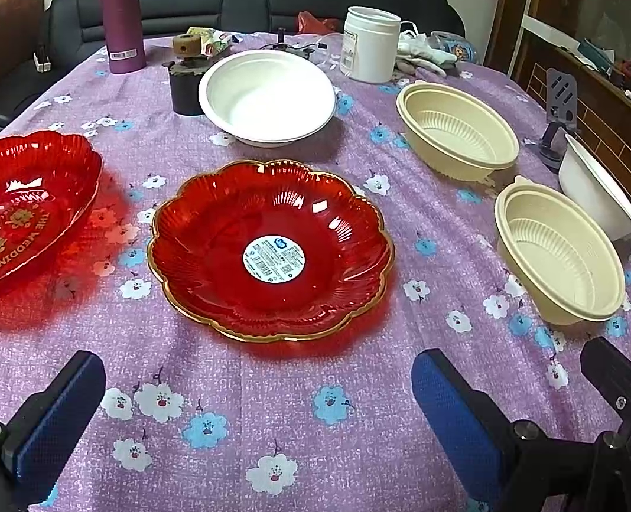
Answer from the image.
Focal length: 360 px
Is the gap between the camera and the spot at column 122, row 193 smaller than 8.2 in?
no
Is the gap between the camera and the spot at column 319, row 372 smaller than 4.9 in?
no
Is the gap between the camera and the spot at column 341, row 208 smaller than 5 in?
no
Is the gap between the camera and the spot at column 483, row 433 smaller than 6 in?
yes
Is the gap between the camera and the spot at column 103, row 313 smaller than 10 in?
yes
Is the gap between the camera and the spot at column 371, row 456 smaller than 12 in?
yes
